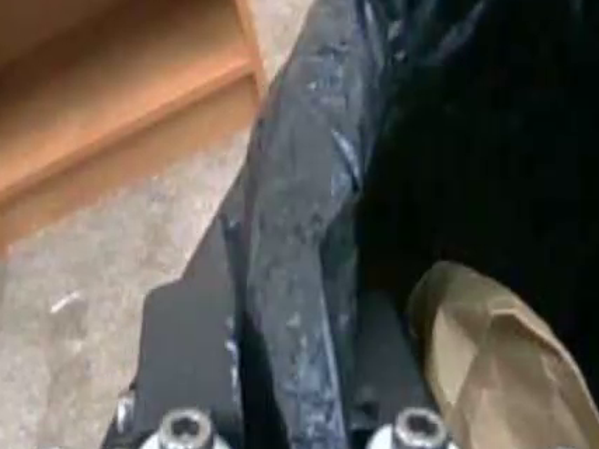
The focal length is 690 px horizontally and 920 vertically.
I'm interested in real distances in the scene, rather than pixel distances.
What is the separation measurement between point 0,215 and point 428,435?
85.8cm

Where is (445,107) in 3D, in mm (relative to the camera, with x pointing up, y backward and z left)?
(22, -184, -36)

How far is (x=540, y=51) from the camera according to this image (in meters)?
0.188

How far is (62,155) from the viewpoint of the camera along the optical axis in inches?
32.93

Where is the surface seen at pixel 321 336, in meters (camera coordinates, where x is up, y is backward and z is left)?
(-0.012, -0.099, -0.003)

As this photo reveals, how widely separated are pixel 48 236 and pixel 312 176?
2.674ft

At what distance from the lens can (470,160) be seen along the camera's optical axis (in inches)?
7.92

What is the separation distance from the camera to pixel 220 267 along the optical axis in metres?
0.122

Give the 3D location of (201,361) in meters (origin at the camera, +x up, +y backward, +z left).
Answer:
(-0.015, -0.103, 0.015)

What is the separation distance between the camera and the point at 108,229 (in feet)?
2.748

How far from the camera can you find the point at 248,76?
85.8 cm

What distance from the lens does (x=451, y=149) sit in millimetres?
195

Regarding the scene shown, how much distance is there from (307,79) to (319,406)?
0.047 metres

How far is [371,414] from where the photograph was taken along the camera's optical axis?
101 mm

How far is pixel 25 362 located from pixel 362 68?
2.297 feet

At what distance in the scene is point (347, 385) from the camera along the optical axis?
0.328 ft
